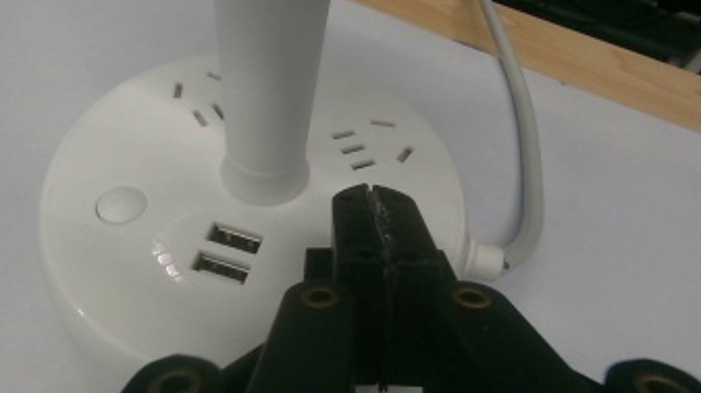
To grasp the round button at column 121, row 204, what opening width is needed (cm)? Return JSON.
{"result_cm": 1.2}
Give the depth of the round button at column 121, row 204 relative to the camera. (in cm) Return JSON.
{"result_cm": 11.5}
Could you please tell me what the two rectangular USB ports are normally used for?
Charging electronic devices
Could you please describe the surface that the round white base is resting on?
It is resting on a flat, pale white or light grey surface.
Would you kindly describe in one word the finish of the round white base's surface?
Glossy
